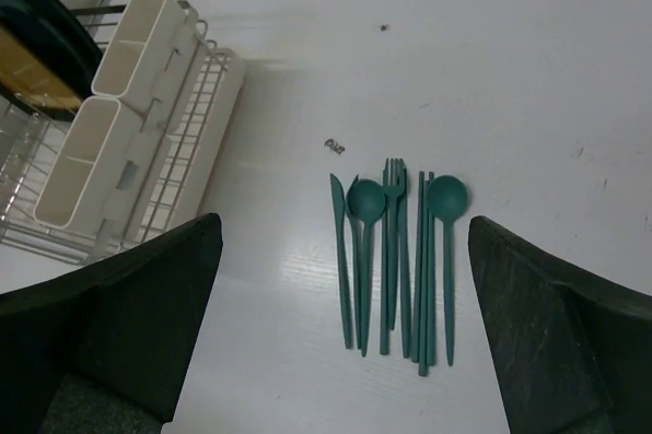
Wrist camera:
> Sideways, where's the utensils located at (394, 249) compared to the fingertips? Round it.
Right: 4 cm.
> What distance along the pointing axis separates the jaws from the utensils located at (394, 249)? Round it.
14 cm.
